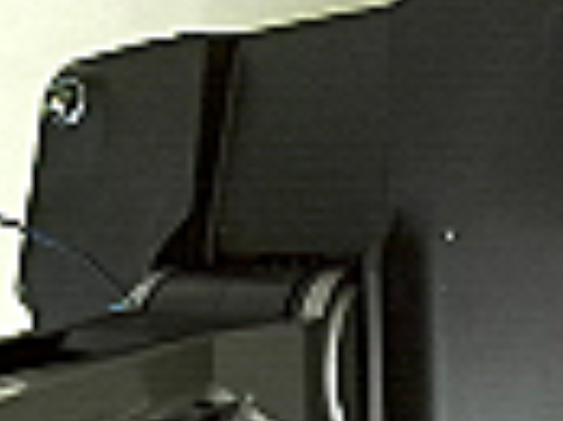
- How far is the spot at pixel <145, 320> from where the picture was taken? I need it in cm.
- 40.1 centimeters
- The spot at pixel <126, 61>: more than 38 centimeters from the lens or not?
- Yes
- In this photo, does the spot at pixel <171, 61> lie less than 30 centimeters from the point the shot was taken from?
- No
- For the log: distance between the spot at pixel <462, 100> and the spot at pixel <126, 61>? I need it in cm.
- 36.7 centimeters
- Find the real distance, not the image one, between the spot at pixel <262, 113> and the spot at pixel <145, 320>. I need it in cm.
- 25.6 centimeters
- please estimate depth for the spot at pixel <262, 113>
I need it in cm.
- 58.1 centimeters
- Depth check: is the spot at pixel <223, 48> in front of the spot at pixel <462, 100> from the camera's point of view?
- No
